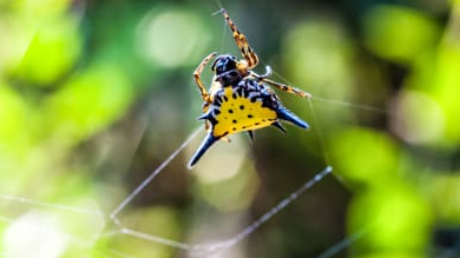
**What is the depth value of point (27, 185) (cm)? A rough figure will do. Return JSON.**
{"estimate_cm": 16}

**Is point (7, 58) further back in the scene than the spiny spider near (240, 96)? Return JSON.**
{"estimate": true}

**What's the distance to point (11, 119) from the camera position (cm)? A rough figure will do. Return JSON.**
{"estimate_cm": 15}

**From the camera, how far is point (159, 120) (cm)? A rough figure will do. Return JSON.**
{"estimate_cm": 17}

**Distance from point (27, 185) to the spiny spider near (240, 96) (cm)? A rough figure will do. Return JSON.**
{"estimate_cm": 5}

